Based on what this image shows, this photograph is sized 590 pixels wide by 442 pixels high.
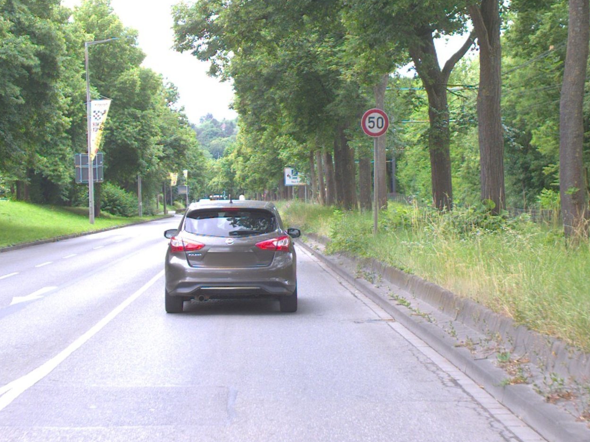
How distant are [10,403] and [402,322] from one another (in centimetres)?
896

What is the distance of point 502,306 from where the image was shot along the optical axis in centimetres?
1502

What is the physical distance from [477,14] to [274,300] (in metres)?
12.1

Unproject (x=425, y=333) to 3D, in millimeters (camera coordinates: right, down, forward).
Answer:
(1471, 1266, 18223)

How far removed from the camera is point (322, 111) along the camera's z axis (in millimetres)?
71891

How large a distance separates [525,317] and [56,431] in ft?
18.1

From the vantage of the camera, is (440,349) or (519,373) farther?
(440,349)

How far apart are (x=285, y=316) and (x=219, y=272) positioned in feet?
4.38

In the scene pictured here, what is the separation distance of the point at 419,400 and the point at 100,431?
2.79 m

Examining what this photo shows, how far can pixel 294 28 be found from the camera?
112ft

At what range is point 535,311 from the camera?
14016 millimetres

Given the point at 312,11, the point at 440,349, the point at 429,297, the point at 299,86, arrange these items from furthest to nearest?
the point at 299,86, the point at 312,11, the point at 429,297, the point at 440,349

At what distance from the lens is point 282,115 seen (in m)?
66.7

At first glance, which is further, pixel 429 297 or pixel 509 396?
pixel 429 297

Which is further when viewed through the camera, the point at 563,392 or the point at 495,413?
the point at 495,413

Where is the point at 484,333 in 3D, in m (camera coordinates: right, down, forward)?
(1.92, 1.14, 16.38)

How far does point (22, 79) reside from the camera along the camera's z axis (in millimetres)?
57899

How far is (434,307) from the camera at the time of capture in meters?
20.6

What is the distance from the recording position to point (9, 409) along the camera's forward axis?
1163 centimetres

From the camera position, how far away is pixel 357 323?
20154mm

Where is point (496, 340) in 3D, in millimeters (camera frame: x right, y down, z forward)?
(1931, 1130, 15461)

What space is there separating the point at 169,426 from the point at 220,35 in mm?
28655

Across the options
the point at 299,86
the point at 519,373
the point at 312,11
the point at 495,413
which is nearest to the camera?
the point at 495,413
